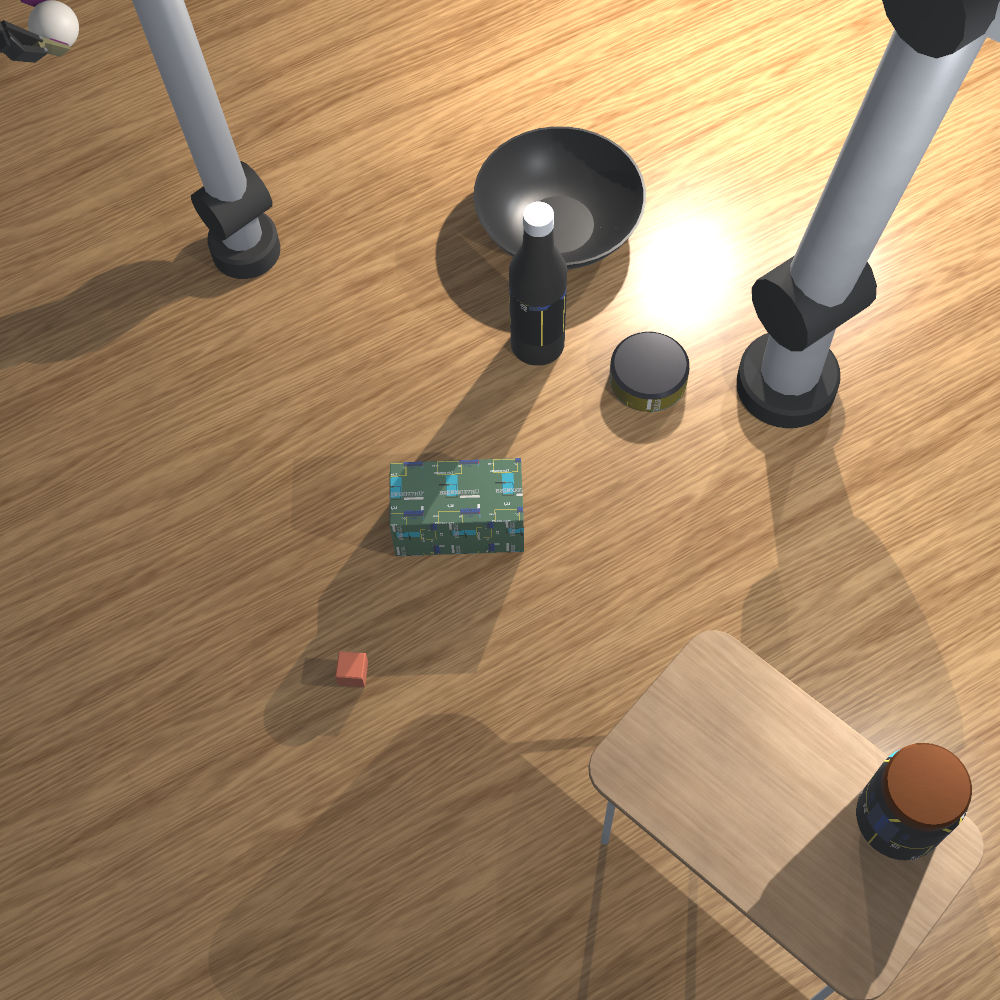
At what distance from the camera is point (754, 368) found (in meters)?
1.583

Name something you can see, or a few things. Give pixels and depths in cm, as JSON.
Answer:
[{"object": "bowl", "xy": [569, 182], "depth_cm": 172.9}, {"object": "ball", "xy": [54, 22], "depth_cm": 169.7}]

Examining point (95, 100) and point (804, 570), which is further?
point (95, 100)

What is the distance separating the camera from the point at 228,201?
158.9 cm

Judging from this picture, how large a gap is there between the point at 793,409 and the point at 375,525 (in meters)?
0.455

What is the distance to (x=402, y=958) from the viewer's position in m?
1.352

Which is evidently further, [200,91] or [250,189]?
[250,189]

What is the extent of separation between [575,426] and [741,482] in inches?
7.34

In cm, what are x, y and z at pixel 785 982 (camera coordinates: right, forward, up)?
(25.7, 133.7, -43.5)

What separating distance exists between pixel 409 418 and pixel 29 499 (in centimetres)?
41.1

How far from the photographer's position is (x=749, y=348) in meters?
1.594

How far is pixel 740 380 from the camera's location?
5.197ft

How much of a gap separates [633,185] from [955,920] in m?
0.853

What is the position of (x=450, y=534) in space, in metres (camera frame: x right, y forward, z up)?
(-0.050, 1.487, -0.035)

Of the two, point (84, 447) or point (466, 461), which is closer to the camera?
point (466, 461)

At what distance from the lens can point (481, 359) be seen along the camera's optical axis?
1.635 metres

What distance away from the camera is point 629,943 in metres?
1.354

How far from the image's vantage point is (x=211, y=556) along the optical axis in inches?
60.45
